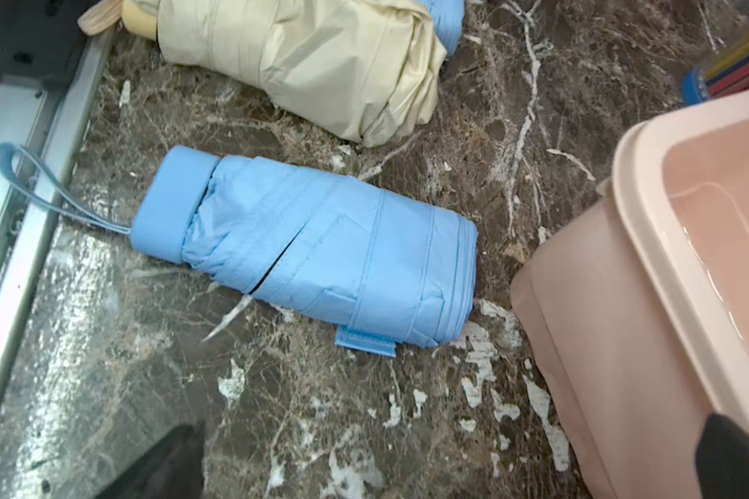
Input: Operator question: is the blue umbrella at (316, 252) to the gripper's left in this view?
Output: Yep
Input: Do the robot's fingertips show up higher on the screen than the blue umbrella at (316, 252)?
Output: Nope
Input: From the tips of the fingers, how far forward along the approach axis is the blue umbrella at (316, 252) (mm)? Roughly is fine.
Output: 123 mm
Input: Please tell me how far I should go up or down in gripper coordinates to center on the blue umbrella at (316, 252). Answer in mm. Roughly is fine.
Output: 37 mm down
